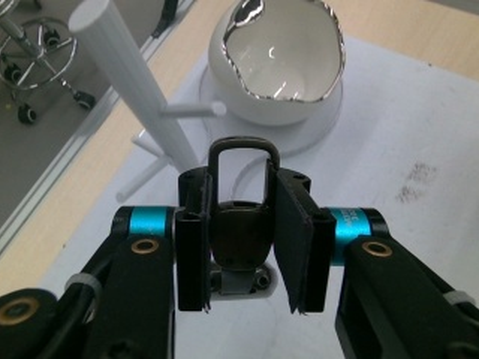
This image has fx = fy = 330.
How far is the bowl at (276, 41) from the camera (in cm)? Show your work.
True size ≈ 13.0 cm
Opposite edges: (208, 62), (343, 62)
Apparent size = 343 - 208 = 135 px
Distance = focal length · true size / apparent size = 330 · 13.0 / 135 = 31.8 cm
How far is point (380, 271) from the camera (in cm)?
6.2
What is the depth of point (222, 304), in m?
0.32
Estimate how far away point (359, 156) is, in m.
0.35
